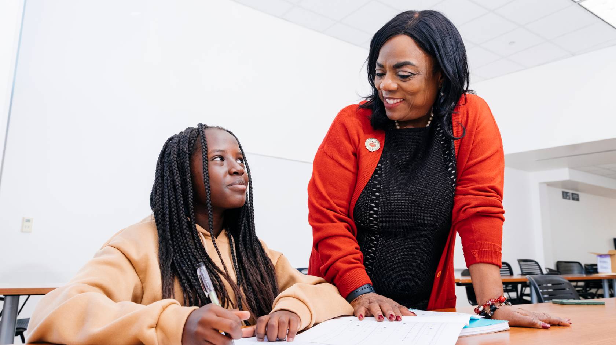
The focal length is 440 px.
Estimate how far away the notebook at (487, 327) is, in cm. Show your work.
Edges: (460, 332), (509, 326)
Actual span ≈ 8.4 cm
Span in pixels = √((509 − 460)² + (332 − 326)²) = 49 px
Depth = focal length × actual span ÷ span in pixels = 440 × 8.4 ÷ 49 = 75.4 cm
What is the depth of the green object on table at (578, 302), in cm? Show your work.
Edges: (551, 302), (604, 302)
Actual span ≈ 15.5 cm
Span in pixels = 604 − 551 = 53 px
Depth = focal length × actual span ÷ span in pixels = 440 × 15.5 ÷ 53 = 128.7 cm
